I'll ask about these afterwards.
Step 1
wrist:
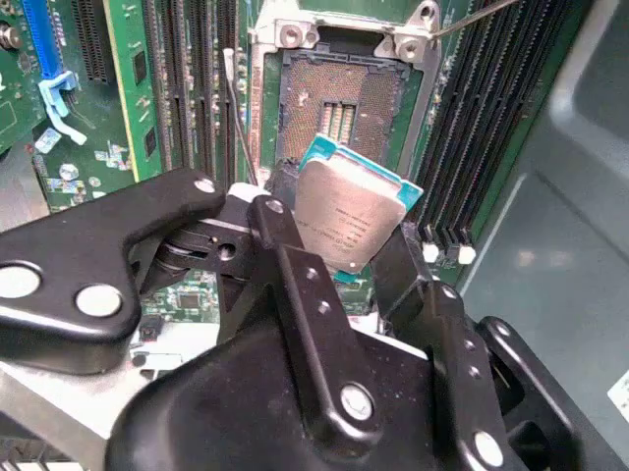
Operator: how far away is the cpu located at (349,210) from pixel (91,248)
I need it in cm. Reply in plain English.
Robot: Straight line: 9.3 centimetres.
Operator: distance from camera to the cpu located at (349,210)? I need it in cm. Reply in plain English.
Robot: It's roughly 14.4 centimetres from the lens.
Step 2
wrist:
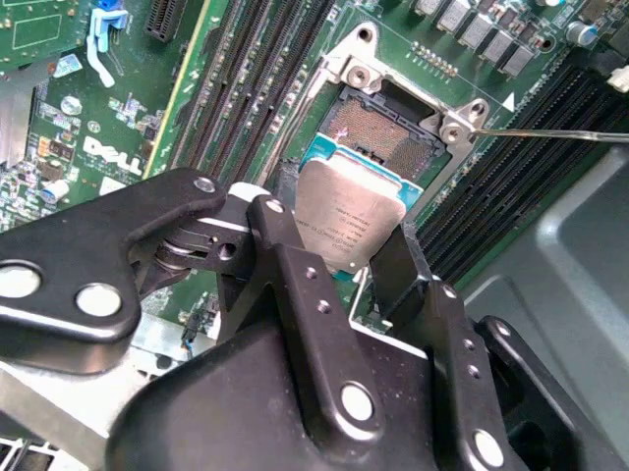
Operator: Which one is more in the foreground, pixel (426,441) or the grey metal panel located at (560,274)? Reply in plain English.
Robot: The closer one is pixel (426,441).
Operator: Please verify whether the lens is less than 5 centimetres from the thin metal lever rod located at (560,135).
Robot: no
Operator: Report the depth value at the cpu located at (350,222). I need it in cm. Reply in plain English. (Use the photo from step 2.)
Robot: Its depth is about 14.1 centimetres.
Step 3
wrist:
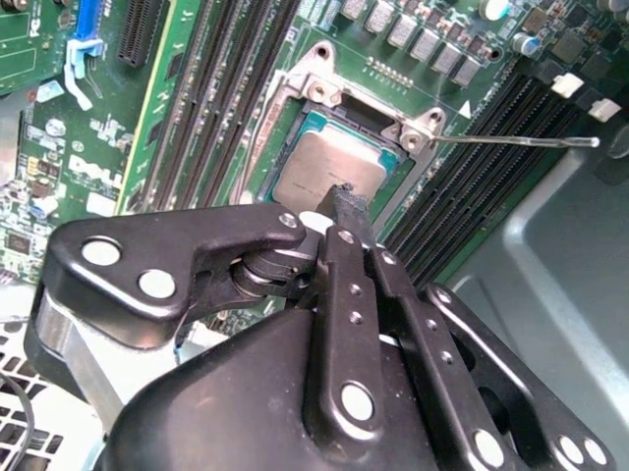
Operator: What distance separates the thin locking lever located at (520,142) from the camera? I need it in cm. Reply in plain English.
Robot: Estimated at 12.5 centimetres.
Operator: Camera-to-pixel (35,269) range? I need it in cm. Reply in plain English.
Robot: Looks like 22.1 centimetres.
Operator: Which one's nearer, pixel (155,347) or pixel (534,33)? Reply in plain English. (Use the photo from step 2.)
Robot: Pixel (534,33) is closest.
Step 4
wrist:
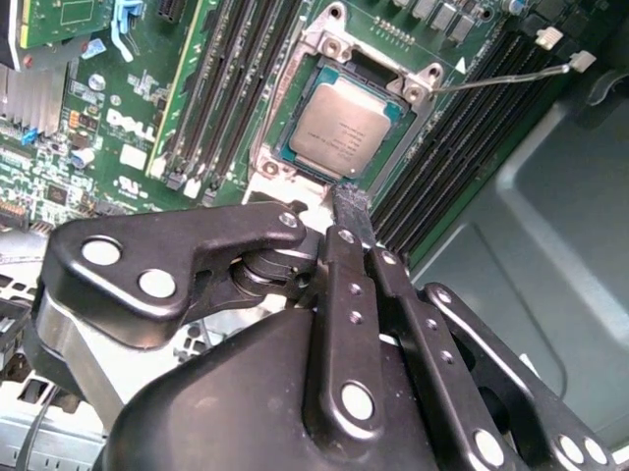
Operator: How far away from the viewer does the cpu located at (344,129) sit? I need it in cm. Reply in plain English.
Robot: It's 19.9 centimetres away.
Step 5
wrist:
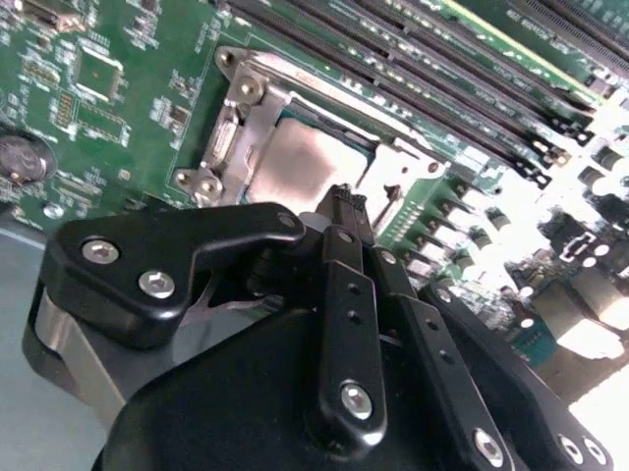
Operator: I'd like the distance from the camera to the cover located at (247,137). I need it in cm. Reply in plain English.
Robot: About 15.7 centimetres from the camera.
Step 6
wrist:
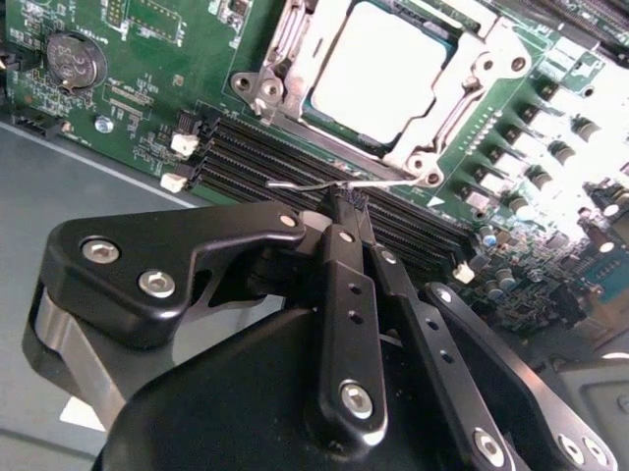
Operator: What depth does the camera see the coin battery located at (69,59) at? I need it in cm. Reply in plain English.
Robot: About 15.7 centimetres from the camera.
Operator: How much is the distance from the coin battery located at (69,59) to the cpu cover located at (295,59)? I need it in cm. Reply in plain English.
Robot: Around 9.3 centimetres, point to point.
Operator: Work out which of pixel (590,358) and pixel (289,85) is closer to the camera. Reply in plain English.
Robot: Pixel (289,85) sits closer.
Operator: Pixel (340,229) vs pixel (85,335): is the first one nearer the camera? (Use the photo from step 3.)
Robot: no
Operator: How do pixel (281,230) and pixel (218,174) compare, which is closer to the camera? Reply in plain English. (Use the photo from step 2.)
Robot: pixel (281,230)
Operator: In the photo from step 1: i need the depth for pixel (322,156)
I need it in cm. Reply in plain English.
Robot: Looks like 13.7 centimetres.
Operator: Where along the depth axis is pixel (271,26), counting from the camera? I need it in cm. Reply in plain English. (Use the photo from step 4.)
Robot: Its depth is about 18.0 centimetres.
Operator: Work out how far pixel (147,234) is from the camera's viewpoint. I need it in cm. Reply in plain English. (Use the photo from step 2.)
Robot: About 7.9 centimetres.
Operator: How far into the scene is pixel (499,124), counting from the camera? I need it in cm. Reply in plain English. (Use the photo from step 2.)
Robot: The camera is 16.5 centimetres from pixel (499,124).
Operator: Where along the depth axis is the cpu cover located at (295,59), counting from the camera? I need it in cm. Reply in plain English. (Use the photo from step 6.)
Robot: Roughly 14.9 centimetres.
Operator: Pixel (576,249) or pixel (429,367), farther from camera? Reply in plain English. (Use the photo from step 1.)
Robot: Pixel (576,249) sits farther back.
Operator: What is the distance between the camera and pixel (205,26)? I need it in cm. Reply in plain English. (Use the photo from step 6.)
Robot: It's roughly 15.1 centimetres from the lens.
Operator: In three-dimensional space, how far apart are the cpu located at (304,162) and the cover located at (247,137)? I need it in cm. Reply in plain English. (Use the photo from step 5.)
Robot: It's about 2.5 centimetres.
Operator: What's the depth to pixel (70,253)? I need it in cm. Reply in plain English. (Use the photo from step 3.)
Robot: The depth is 6.4 centimetres.
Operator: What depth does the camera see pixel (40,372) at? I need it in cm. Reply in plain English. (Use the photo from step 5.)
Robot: Approximately 8.0 centimetres.
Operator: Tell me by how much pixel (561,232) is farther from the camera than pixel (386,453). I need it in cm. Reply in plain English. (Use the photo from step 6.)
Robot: I'd say 12.6 centimetres.
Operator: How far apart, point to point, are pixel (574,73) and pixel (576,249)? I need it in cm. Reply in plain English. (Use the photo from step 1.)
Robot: About 6.8 centimetres, straight-line.
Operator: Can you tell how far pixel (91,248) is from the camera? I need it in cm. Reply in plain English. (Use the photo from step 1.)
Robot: Approximately 6.7 centimetres.
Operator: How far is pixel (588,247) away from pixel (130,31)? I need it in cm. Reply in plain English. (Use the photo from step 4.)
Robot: I get 22.5 centimetres.
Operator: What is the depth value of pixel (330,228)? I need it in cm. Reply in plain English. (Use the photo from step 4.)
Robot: Roughly 12.2 centimetres from the viewpoint.
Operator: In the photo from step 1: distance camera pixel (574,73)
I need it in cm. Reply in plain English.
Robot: Roughly 14.6 centimetres from the viewpoint.
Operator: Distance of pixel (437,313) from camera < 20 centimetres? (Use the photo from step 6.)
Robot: yes
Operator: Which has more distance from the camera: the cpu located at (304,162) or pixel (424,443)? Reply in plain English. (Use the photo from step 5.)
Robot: The cpu located at (304,162).
